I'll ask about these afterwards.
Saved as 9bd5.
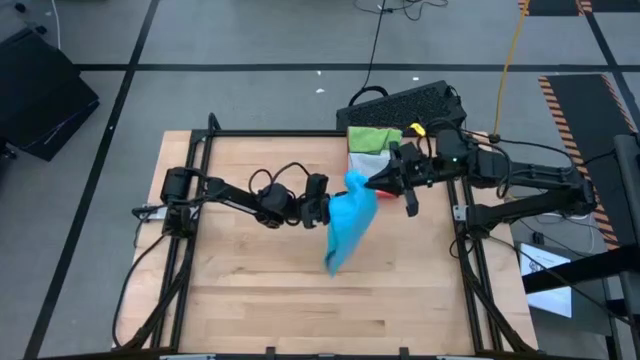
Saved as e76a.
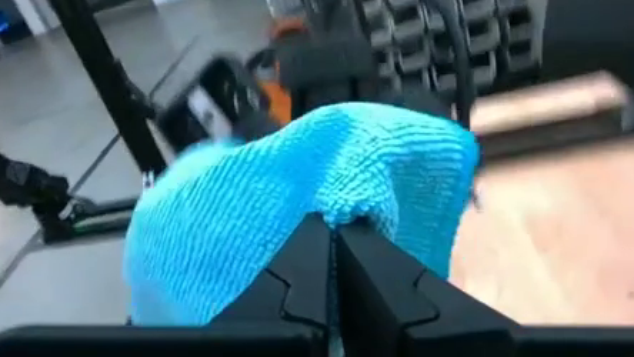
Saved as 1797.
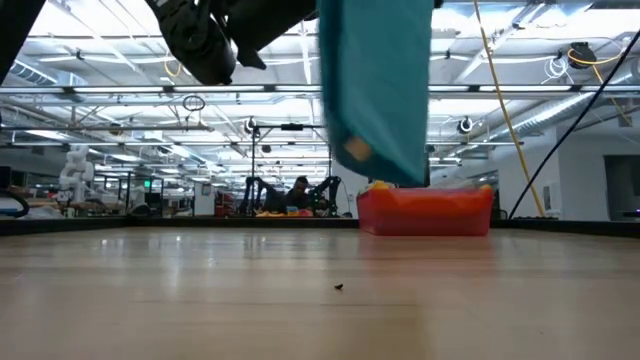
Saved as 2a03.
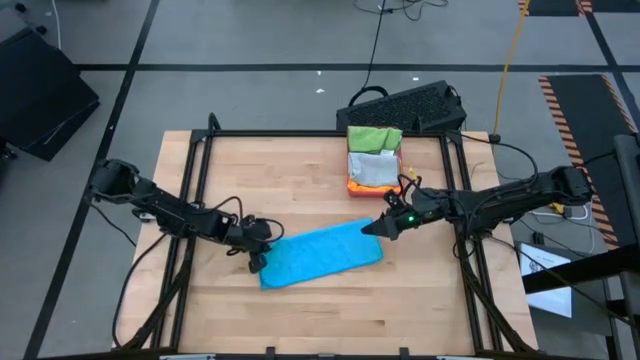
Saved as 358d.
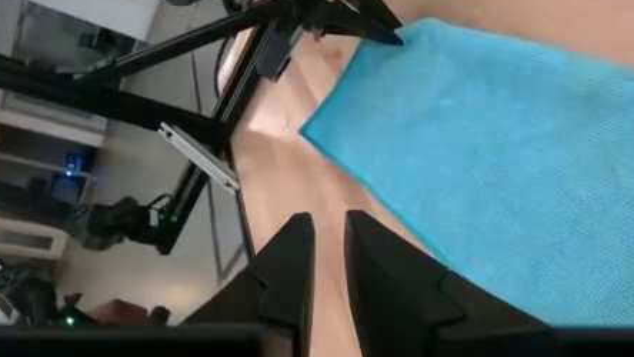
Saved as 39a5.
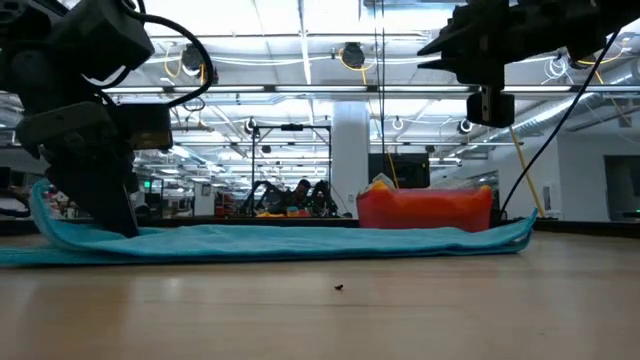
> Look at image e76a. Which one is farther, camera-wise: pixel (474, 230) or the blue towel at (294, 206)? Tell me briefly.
I think pixel (474, 230).
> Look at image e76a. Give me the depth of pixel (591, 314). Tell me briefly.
About 48 cm.
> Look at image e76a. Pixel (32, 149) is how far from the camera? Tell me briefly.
Maybe 334 cm.
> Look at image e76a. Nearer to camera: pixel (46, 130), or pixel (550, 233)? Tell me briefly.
The nearer one is pixel (550, 233).
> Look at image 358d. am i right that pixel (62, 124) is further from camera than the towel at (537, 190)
Yes
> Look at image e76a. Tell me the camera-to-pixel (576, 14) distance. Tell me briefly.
It's about 191 cm away.
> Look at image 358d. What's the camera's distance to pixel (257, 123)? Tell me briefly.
The depth is 64 cm.
